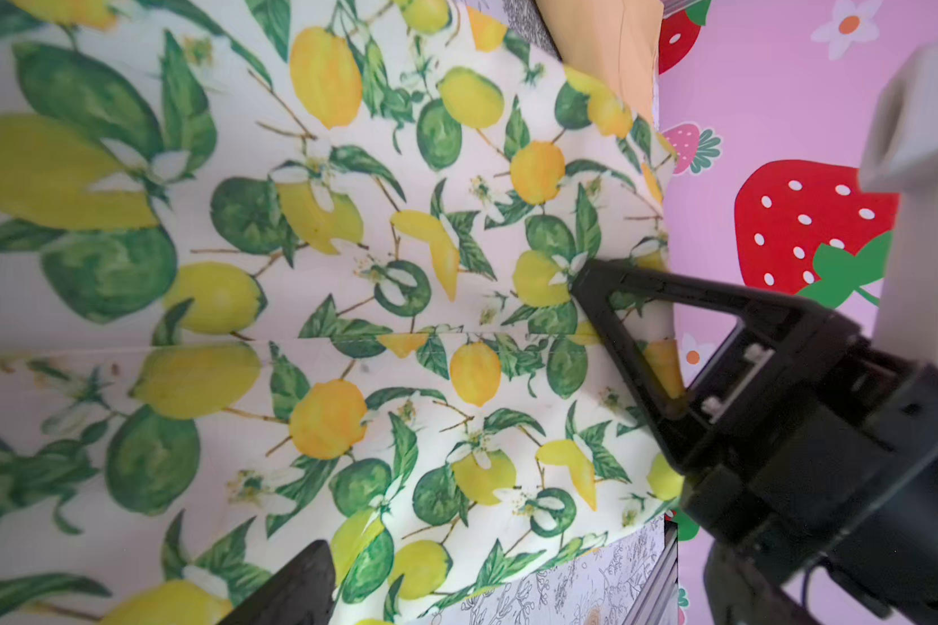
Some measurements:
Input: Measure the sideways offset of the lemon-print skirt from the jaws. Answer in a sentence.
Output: That's 6.6 centimeters to the left.
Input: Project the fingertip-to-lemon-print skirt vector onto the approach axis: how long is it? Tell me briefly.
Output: 6.3 centimeters along the approach axis.
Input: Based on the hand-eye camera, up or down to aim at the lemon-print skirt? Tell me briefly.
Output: Needs to go up.
